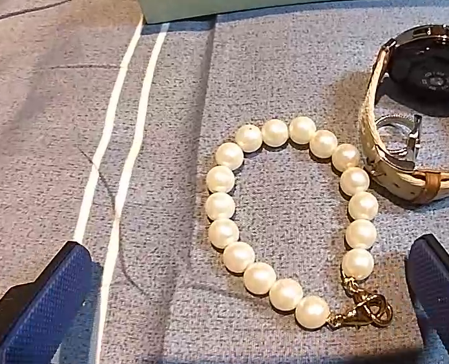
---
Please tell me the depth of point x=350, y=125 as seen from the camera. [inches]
5.7 inches
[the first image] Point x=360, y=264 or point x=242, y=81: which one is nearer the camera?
Point x=360, y=264
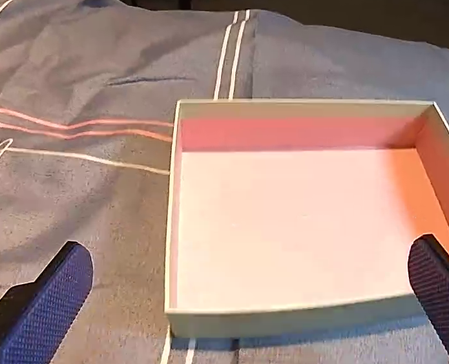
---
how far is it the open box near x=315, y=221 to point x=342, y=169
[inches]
2.1 inches
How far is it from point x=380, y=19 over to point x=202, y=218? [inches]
64.5 inches
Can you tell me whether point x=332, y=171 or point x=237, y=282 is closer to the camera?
Point x=237, y=282
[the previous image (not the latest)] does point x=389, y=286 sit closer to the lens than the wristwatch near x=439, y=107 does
Yes
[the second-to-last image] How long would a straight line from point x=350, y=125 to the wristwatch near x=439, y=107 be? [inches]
1.6 inches
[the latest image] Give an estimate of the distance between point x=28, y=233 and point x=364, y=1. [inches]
72.2 inches
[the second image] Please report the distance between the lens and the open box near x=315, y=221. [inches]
10.6 inches
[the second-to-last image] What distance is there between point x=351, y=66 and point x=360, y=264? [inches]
3.4 inches
